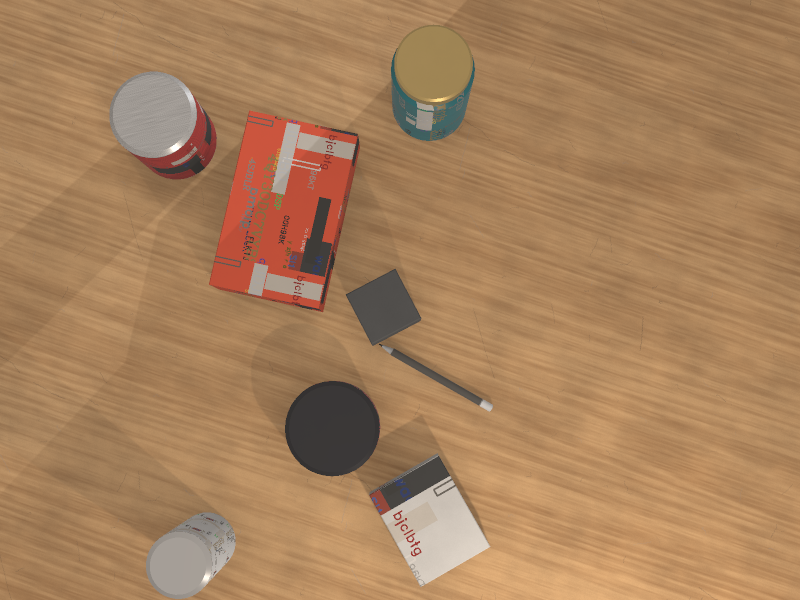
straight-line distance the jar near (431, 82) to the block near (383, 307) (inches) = 8.0
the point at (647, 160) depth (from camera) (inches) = 40.5
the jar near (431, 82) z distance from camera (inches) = 35.0
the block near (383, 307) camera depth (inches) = 38.2
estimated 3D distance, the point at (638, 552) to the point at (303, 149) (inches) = 18.8
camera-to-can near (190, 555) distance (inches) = 34.3
